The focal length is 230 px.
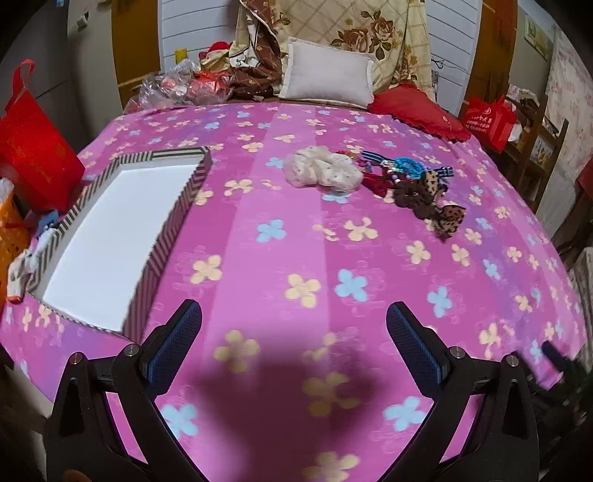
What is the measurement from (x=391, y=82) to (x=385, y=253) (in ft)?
3.44

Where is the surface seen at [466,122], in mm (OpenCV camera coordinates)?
(1051, -725, 943)

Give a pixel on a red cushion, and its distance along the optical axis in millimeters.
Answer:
[414,108], 661 millimeters

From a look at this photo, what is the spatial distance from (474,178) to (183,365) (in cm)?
70.3

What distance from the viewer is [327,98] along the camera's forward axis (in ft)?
2.65

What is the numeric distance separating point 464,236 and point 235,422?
15.94 inches

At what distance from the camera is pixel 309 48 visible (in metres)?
0.78

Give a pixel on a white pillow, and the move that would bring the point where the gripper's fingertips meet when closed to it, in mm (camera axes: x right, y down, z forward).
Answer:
(328,76), offset (149, -741, 644)

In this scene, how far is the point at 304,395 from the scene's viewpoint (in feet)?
0.54

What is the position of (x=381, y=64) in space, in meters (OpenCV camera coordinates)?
(0.431, -0.870, 0.803)

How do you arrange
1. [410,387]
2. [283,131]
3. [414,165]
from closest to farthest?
[410,387], [414,165], [283,131]

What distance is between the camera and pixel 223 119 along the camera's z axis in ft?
1.80

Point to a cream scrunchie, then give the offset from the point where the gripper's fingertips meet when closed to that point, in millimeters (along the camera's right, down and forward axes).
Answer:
[323,171], offset (45, -141, 197)

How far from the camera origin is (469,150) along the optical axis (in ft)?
1.91

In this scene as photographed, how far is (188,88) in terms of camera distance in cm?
72.5

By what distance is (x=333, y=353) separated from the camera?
0.623 ft

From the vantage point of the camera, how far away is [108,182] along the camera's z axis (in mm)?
332

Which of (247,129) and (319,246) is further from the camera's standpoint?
(247,129)

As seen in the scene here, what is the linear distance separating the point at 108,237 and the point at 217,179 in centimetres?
20.1

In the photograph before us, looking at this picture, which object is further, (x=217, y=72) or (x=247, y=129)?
(x=217, y=72)
